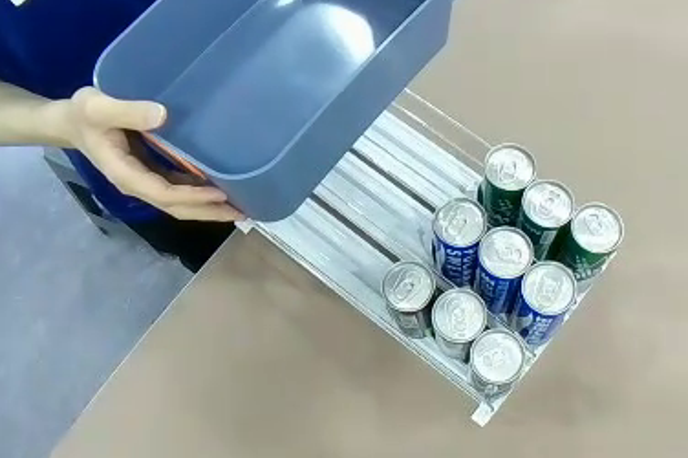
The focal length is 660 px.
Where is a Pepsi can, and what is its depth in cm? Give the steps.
Position in the image: (505, 250)
Edges: (478, 268), (524, 274)
Apparent size = √((524 − 478)² + (274 − 268)²) = 46 px
Physical size ≈ 4.2 cm
Depth = focal length × physical size / apparent size = 660 × 4.2 / 46 = 60.3 cm
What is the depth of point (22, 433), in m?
1.635
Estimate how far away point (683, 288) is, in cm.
73.3
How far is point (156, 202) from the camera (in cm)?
47.0
